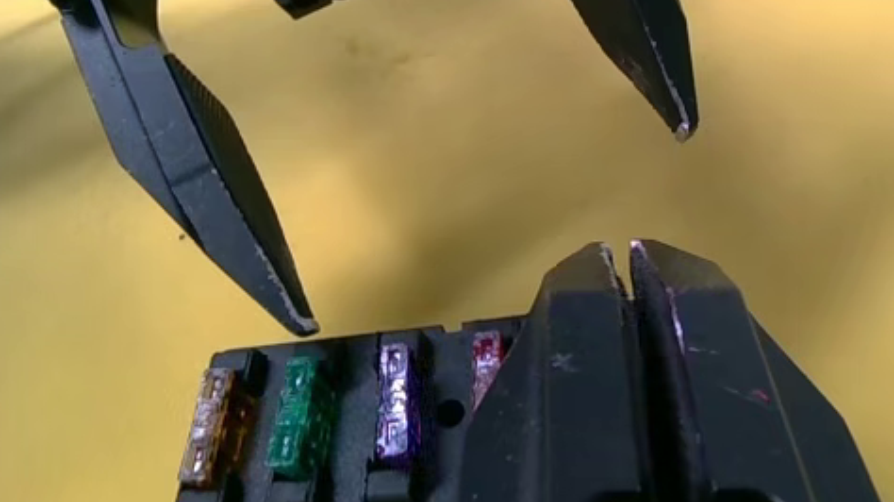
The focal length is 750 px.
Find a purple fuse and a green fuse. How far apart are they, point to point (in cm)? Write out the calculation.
Purple fuse: pixel (398, 418), depth ≈ 11.8 cm
Green fuse: pixel (302, 427), depth ≈ 11.9 cm
Difference across the image ≈ 1.6 cm
Depth difference = 11.9 - 11.8 = 0.1 cm
Straight-line distance = sqrt(difference across the image^2 + depth difference^2) = sqrt(1.6^2 + 0.1^2) = 1.6 cm
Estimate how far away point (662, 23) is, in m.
0.134
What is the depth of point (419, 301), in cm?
17.1
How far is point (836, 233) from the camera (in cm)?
16.6
